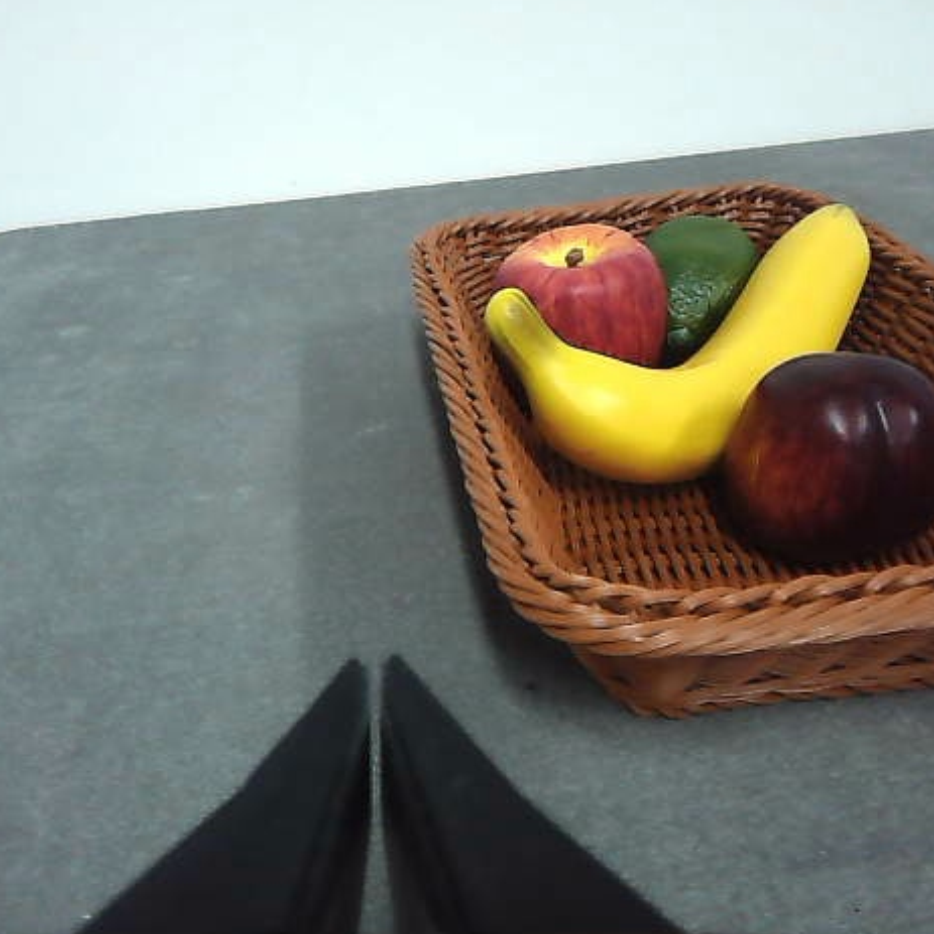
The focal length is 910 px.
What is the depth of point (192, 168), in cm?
68.5
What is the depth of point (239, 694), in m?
0.280
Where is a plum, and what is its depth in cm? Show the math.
Position in the image: (838, 452)
Endpoints: (834, 354), (834, 561)
Size in the image = 561 - 354 = 207 px
Real size ≈ 6.2 cm
Depth = focal length · real size / size in the image = 910 · 6.2 / 207 = 27.3 cm
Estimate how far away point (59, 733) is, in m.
0.274
